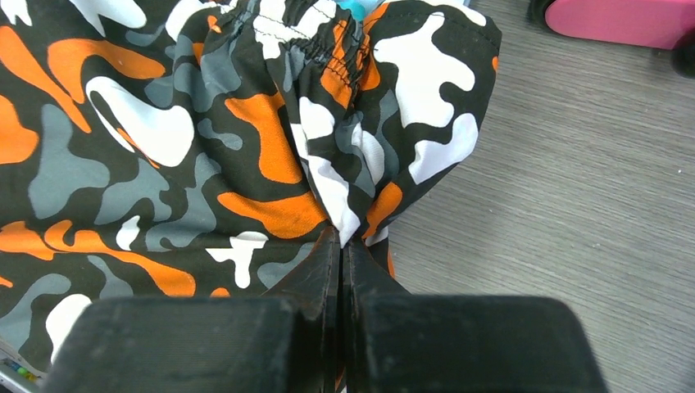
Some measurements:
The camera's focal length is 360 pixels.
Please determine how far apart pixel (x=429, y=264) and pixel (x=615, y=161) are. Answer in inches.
5.8
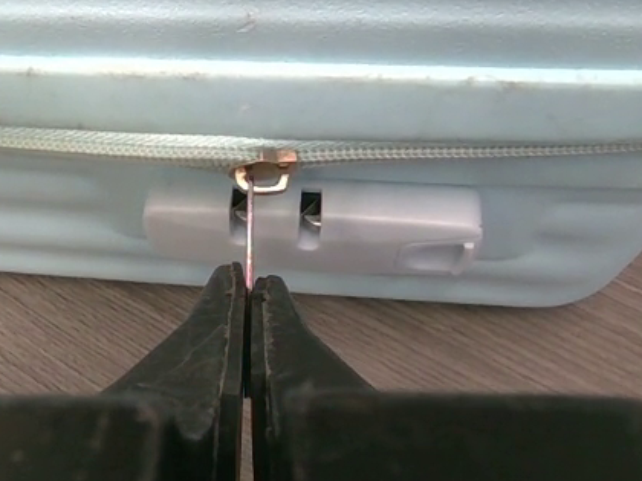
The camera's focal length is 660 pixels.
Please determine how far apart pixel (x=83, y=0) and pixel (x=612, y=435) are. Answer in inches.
4.6
